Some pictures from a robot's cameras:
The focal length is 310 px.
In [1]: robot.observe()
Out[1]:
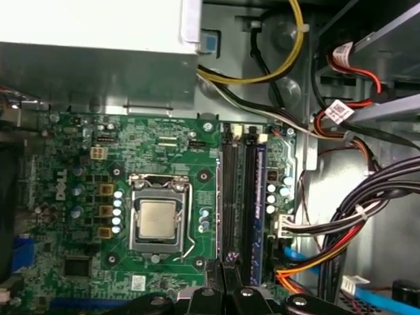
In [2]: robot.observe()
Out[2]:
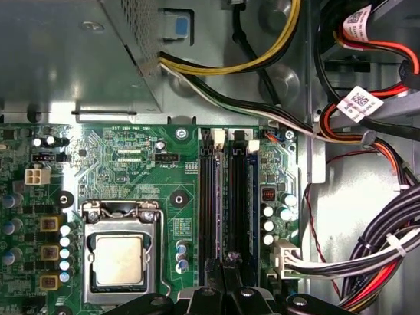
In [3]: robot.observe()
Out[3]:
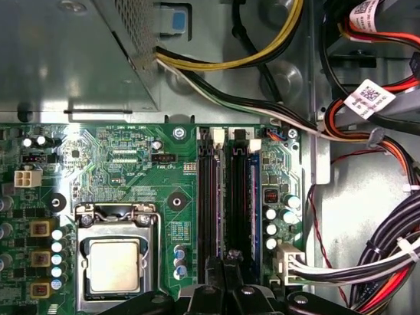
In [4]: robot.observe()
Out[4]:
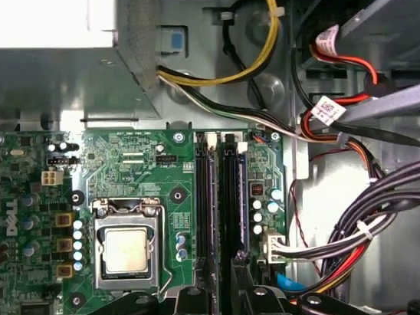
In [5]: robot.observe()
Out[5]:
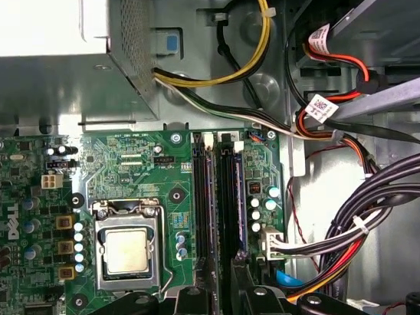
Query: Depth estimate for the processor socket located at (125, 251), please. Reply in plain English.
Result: It's roughly 22.1cm from the lens.
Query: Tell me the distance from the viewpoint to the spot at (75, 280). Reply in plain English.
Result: The spot at (75, 280) sits about 22.3cm away.
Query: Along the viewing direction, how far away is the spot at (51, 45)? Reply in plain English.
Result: Close to 8.7cm.
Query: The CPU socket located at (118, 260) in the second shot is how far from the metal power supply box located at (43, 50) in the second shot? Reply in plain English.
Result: ~14.3cm
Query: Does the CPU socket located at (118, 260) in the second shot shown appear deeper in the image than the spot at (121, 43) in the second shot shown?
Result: Yes
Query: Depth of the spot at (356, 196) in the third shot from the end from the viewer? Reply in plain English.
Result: About 21.8cm from the camera.
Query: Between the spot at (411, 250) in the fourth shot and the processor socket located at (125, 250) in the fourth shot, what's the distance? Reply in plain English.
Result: Around 23.5cm, point to point.
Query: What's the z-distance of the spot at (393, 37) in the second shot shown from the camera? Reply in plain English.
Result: Approximately 17.3cm.
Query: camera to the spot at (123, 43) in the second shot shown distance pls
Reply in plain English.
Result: I'd estimate 8.5cm.
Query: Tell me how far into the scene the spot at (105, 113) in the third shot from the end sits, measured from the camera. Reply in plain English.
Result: It's about 19.4cm away.
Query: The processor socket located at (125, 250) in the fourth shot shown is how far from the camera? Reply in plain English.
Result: It's about 21.8cm away.
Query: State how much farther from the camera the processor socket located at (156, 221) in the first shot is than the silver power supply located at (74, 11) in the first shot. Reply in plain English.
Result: It's 13.6cm farther away.
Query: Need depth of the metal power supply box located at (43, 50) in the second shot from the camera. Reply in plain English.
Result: Roughly 9.0cm.
